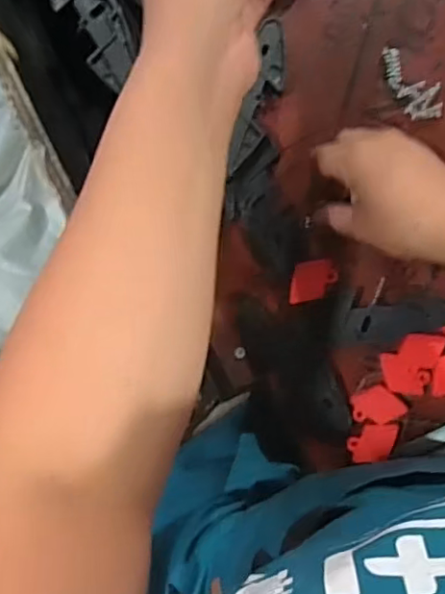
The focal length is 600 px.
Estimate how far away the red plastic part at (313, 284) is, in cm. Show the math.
Endpoints: (290, 280), (336, 280)
Physical size: about 3.6 cm
Size in the image = 336 - 290 = 46 px
Depth = focal length * physical size / size in the image = 600 * 3.6 / 46 = 47.0 cm
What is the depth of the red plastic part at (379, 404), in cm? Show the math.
Endpoints: (351, 405), (406, 405)
Physical size: about 4.4 cm
Size in the image = 406 - 351 = 55 px
Depth = focal length * physical size / size in the image = 600 * 4.4 / 55 = 48.0 cm
